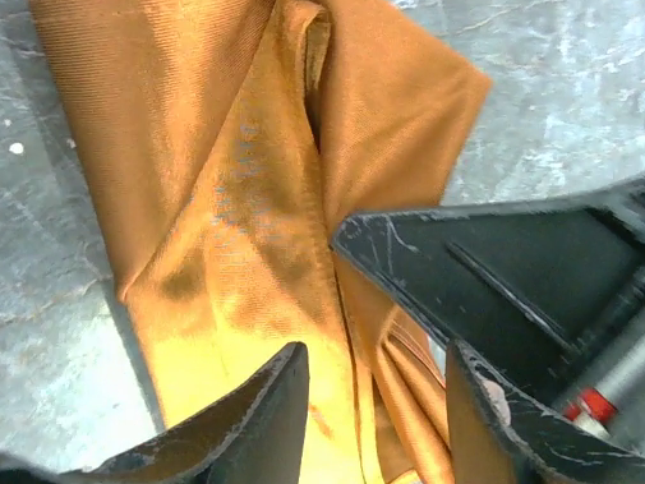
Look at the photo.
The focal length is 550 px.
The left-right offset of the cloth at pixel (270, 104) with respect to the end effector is 3.3 cm left.
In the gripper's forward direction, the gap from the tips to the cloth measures 7.5 cm.
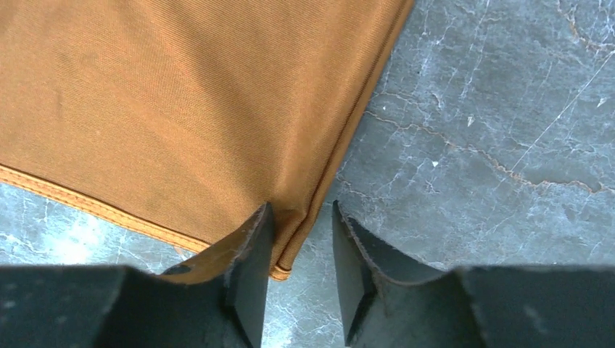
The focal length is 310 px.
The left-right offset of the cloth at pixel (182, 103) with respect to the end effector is 5.3 cm left.
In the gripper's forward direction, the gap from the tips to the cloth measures 3.0 cm.
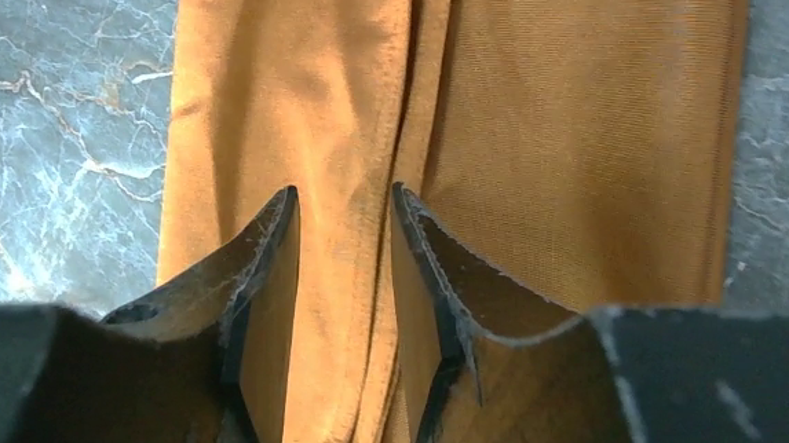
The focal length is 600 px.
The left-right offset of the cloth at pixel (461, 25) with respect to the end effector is 3.1 cm right.
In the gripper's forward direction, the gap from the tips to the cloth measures 4.1 cm.
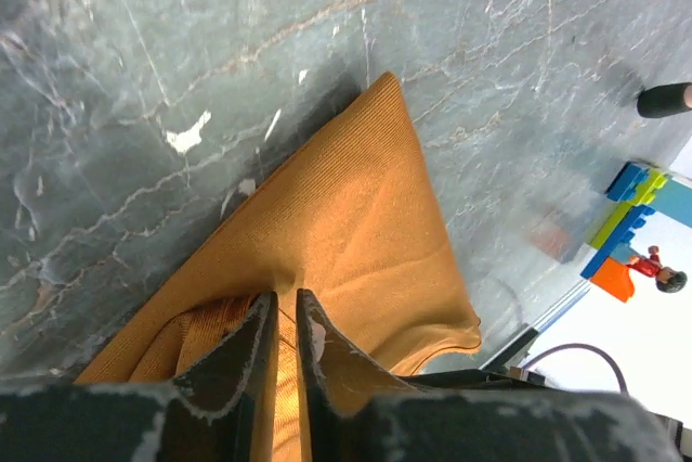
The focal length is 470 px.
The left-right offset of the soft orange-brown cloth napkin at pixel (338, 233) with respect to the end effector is 1.7 cm right.
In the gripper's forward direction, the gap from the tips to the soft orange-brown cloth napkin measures 1.4 cm.
